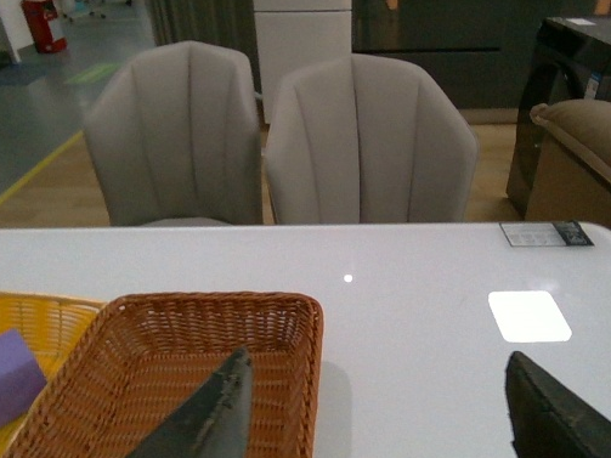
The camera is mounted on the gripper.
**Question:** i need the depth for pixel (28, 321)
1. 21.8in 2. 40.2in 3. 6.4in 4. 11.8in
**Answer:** 1

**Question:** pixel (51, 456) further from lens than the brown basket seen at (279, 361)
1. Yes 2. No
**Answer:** 2

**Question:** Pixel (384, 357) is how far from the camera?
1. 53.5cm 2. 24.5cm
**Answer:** 1

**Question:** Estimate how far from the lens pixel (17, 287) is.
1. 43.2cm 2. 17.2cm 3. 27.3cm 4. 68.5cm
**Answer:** 4

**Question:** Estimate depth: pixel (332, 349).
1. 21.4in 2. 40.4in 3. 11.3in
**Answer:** 1

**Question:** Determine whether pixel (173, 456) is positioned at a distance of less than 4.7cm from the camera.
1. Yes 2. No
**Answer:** 2

